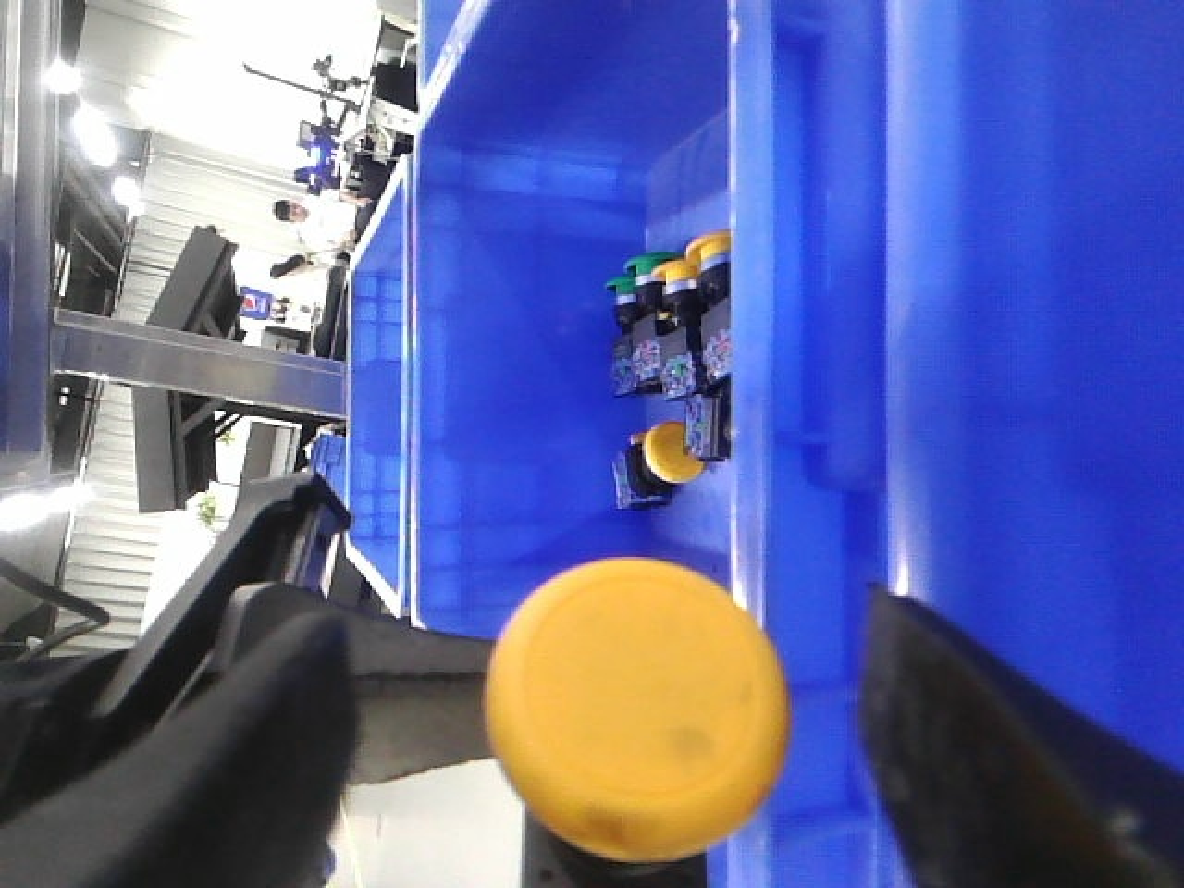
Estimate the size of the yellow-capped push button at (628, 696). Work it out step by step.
Real size ≈ 3.7 cm
Opposite edges: (544, 584), (729, 832)
Apparent size = √((729 − 544)² + (832 − 584)²) = 309 px
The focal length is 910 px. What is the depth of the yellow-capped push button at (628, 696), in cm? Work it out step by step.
Depth = focal length × real size / apparent size = 910 × 3.7 / 309 = 10.9 cm
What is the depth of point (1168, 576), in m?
0.143
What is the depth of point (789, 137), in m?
0.187
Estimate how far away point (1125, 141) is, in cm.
14.3
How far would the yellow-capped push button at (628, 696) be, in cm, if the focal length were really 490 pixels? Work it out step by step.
Depth = focal length × real size / apparent size = 490 × 3.7 / 309 = 5.9 cm
